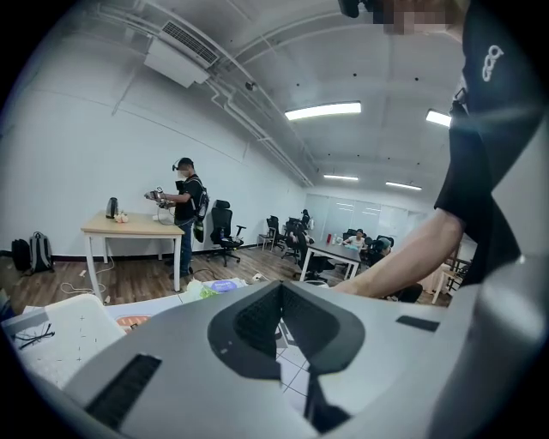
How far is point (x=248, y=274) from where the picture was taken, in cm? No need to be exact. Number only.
219

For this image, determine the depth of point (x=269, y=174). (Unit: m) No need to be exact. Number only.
3.83

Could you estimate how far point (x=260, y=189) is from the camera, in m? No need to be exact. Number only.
3.60

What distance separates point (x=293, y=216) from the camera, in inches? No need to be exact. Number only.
226

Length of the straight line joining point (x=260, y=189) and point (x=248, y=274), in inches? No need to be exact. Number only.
92

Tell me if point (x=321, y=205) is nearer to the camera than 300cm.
No

